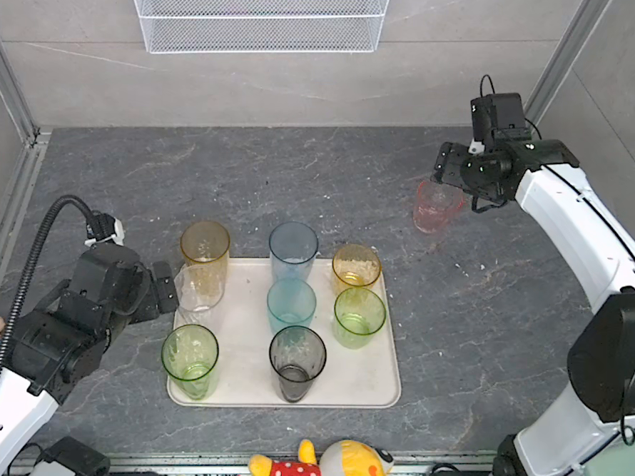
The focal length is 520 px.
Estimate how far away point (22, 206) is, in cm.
111.3
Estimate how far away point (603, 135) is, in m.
1.014
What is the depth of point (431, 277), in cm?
99.1
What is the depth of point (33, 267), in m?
0.502
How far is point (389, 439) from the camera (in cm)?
80.9
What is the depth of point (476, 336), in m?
0.919
